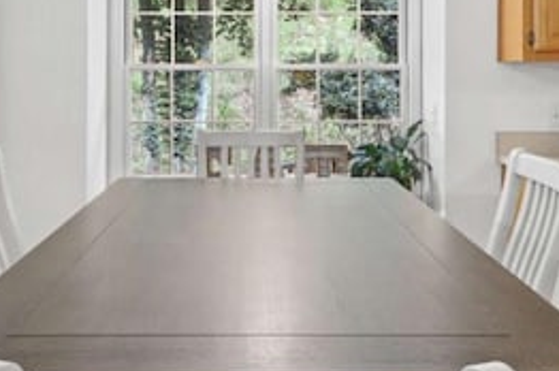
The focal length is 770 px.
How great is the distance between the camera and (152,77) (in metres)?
4.19

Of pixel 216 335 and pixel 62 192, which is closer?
pixel 216 335

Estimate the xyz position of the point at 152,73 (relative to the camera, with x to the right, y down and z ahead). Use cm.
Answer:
(-70, -62, 419)

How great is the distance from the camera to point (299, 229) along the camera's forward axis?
6.37 ft

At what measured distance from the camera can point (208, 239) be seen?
180 centimetres

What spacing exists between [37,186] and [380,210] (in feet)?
6.76

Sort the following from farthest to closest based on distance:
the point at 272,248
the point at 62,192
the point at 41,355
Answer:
the point at 62,192
the point at 272,248
the point at 41,355

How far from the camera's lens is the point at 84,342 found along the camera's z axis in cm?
112

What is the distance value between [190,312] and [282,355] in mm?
237

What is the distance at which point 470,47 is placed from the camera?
356cm

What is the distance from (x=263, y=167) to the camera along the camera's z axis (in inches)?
120

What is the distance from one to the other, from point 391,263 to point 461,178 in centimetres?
211

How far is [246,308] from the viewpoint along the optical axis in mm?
1286

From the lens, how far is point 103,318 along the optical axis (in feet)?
4.02

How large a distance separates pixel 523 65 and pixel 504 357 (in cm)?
274

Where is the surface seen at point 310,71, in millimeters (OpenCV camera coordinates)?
(171, -637, 4212)

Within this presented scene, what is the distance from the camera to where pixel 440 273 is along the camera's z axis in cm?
152

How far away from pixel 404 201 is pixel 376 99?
1.99 m

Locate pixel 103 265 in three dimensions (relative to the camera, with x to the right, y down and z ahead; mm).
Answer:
(-352, 155, 1560)

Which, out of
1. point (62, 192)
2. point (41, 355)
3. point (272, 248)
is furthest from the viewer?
point (62, 192)

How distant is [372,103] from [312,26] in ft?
1.77

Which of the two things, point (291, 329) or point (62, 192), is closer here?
point (291, 329)
